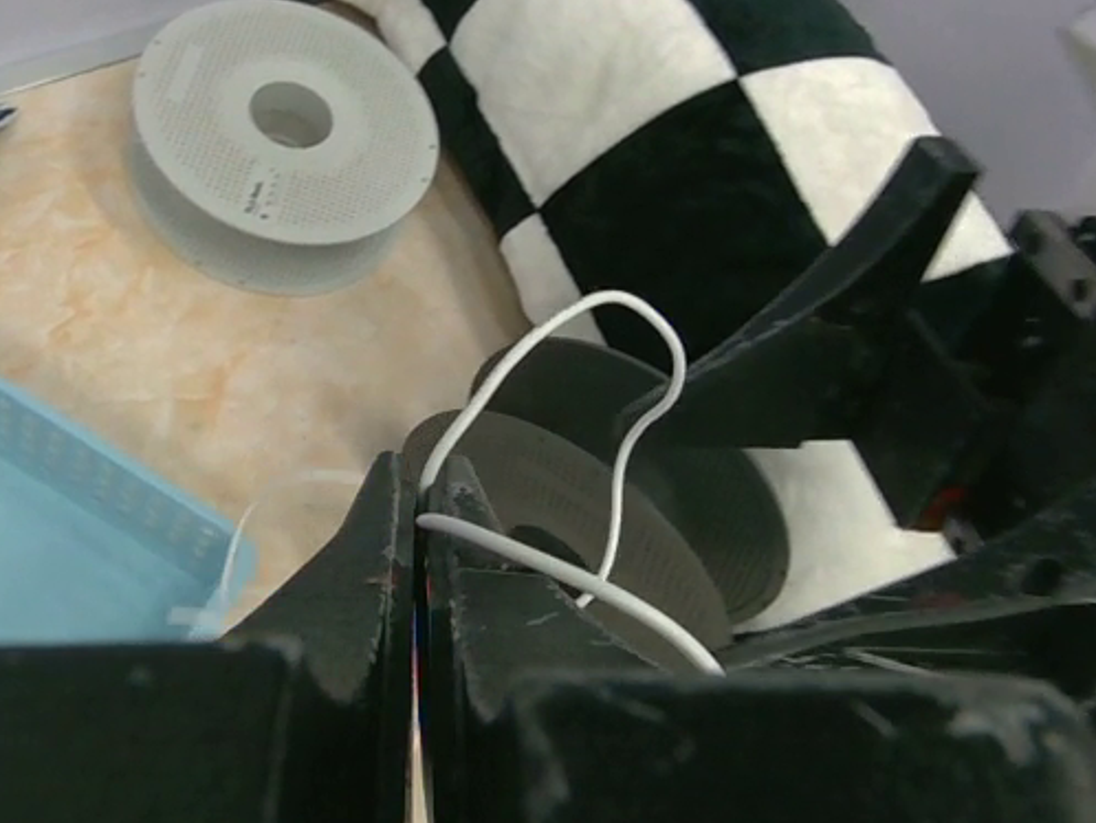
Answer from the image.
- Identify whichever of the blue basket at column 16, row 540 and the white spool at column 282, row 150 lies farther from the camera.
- The white spool
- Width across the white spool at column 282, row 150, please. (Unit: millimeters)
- Approx. 195 millimeters
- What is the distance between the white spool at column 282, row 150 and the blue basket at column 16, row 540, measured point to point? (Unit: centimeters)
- Approx. 27.8 centimeters
